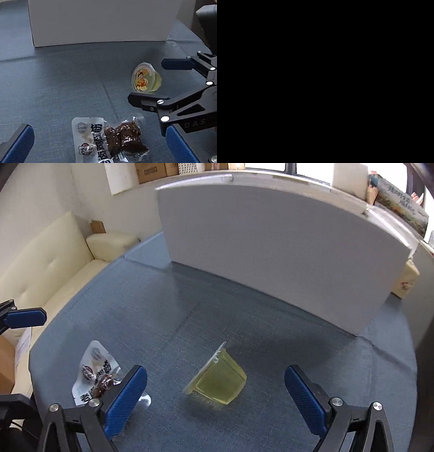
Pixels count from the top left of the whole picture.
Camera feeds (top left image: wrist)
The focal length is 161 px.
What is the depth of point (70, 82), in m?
0.233
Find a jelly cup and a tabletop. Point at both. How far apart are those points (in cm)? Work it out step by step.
Jelly cup: at (146, 78), depth ≈ 22.1 cm
Tabletop: at (31, 86), depth ≈ 21.7 cm
Gap across the image ≈ 16.6 cm
Depth gap = 22.1 − 21.7 = 0.4 cm
Straight-line distance = √(gap across the image² + depth gap²) = √(16.6² + 0.4²) = 16.6 cm
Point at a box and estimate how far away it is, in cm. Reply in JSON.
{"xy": [101, 18], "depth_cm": 26.3}
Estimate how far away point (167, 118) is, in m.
0.133
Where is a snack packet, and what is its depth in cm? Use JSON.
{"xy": [109, 146], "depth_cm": 16.8}
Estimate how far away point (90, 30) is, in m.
0.278
